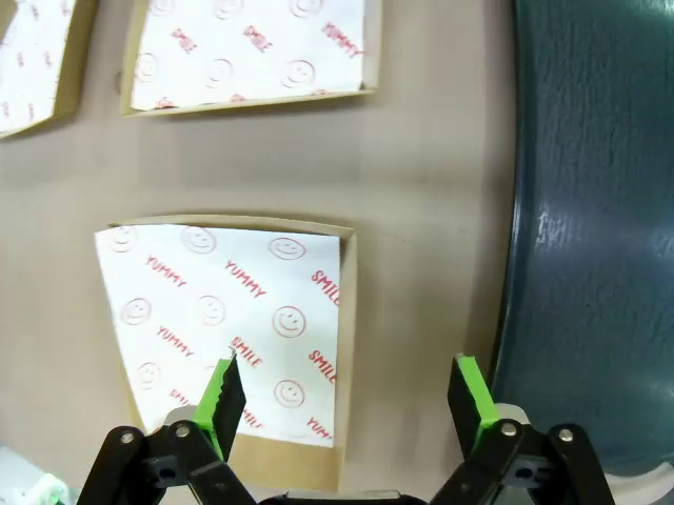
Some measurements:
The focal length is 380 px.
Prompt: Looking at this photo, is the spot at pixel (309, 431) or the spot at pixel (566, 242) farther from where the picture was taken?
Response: the spot at pixel (309, 431)

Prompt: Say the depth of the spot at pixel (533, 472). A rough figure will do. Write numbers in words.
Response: three inches

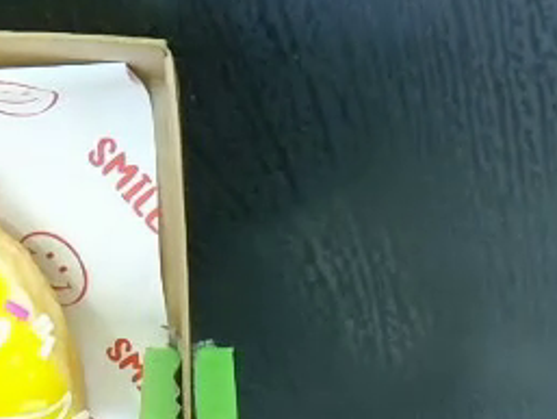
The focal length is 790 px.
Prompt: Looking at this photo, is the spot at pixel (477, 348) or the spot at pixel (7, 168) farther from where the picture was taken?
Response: the spot at pixel (477, 348)

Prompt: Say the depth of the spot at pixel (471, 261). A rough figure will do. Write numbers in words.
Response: eight inches

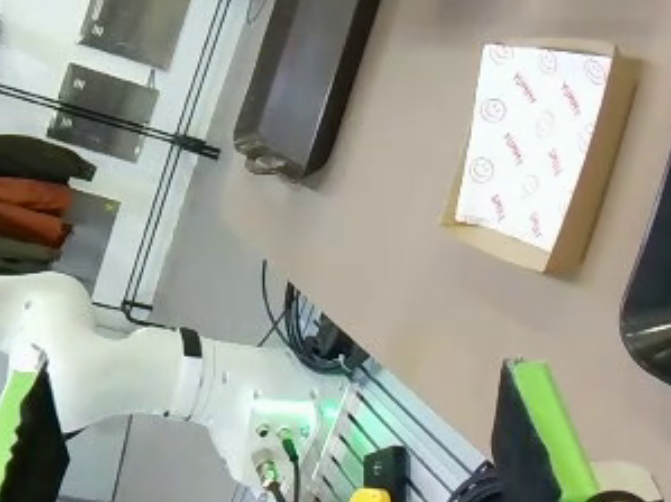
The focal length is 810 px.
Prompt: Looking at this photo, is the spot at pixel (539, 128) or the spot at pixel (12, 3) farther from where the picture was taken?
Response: the spot at pixel (12, 3)

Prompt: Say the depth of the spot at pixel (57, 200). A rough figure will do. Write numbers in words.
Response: one hundred fifty-four inches

